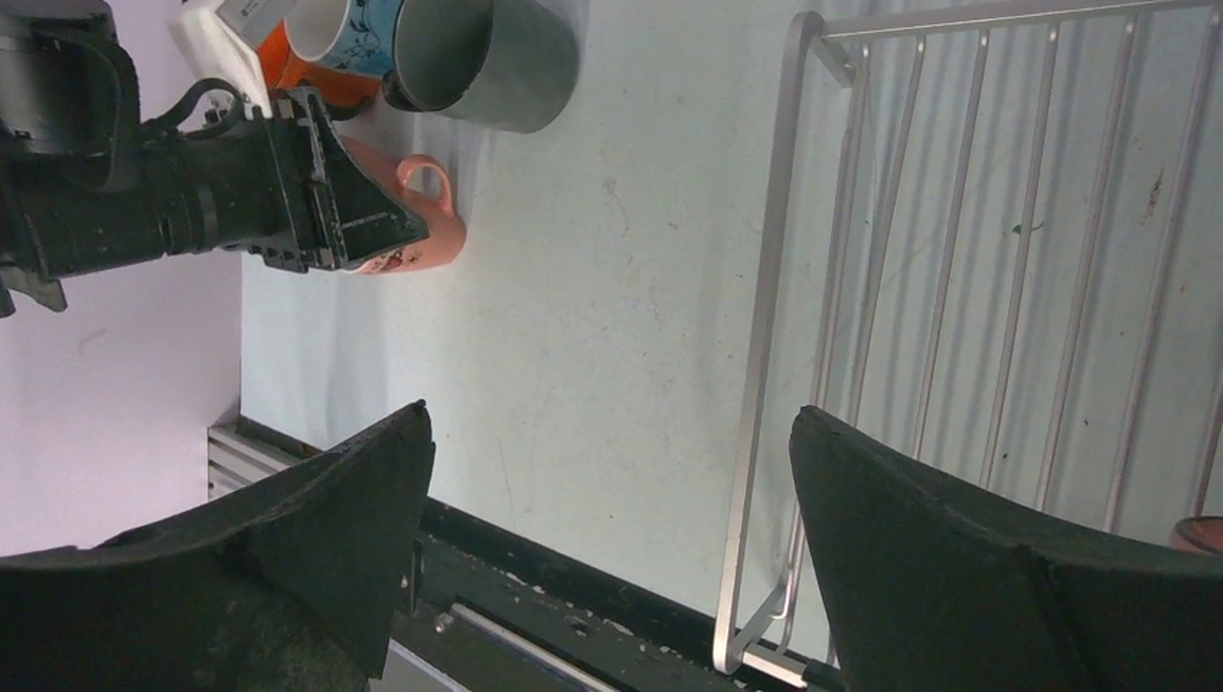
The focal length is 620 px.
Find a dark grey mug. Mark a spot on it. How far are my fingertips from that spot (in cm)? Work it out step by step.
Where the fingertips would meet: at (610, 417), depth ≈ 14.9 cm
Dark grey mug: at (486, 51), depth ≈ 35.0 cm
Forward = object depth - fingertip depth = 35.0 - 14.9 = 20.1 cm
Right of the fingertips ≈ -7.2 cm
Down from the fingertips ≈ -18.4 cm
Straight-line distance = √(forward² + right² + down²) = √(20.1² + (-7.2)² + (-18.4)²) = 28.2 cm
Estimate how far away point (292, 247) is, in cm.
34.5
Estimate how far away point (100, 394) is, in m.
0.673
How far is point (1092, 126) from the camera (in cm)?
27.1
